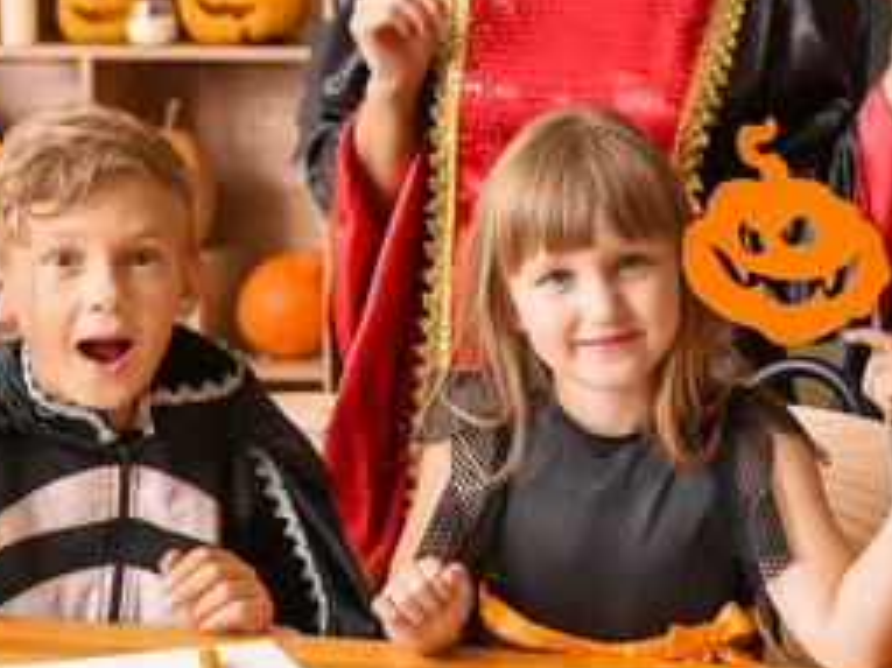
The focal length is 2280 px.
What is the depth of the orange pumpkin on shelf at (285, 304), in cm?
405.1
